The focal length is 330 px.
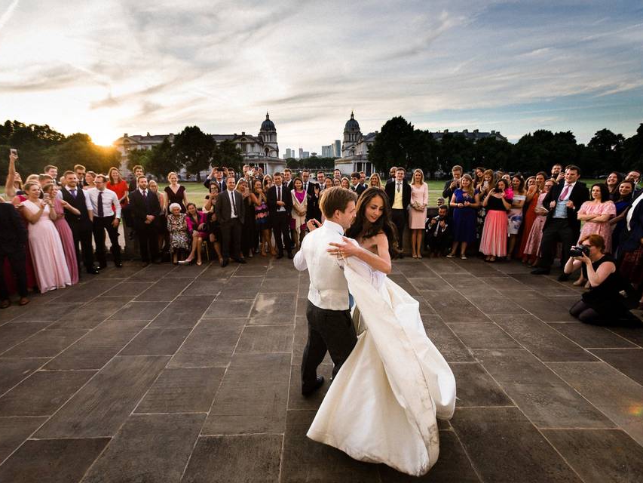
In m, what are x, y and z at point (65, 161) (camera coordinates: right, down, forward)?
(-42.55, -13.30, 54.29)

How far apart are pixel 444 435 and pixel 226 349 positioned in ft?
8.20

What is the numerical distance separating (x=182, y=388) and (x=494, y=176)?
25.7 ft

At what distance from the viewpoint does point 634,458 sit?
2374mm

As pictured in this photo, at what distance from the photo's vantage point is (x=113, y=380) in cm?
334

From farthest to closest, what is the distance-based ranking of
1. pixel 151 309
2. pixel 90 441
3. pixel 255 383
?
pixel 151 309 → pixel 255 383 → pixel 90 441

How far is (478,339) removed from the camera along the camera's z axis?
4.15m

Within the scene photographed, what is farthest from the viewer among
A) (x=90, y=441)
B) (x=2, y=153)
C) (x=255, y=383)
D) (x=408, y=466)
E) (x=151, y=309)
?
(x=2, y=153)

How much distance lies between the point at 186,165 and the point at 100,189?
56959 mm

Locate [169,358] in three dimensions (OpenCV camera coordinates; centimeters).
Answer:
(-173, 133, 374)

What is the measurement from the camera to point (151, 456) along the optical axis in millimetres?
2399

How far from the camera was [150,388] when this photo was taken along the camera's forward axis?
3.21 metres

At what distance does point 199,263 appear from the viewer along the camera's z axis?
25.4 feet

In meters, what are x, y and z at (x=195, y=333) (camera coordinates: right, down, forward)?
(-1.66, 1.22, 4.35)

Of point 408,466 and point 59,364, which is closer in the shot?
point 408,466

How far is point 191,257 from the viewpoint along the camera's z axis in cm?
794

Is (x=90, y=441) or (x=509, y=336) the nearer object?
(x=90, y=441)

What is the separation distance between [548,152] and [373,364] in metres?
77.4

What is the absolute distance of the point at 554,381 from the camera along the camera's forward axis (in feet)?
10.9

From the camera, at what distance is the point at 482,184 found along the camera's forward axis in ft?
27.6

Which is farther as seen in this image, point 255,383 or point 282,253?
point 282,253

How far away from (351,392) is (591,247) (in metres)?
4.38

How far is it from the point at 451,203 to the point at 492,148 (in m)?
66.0
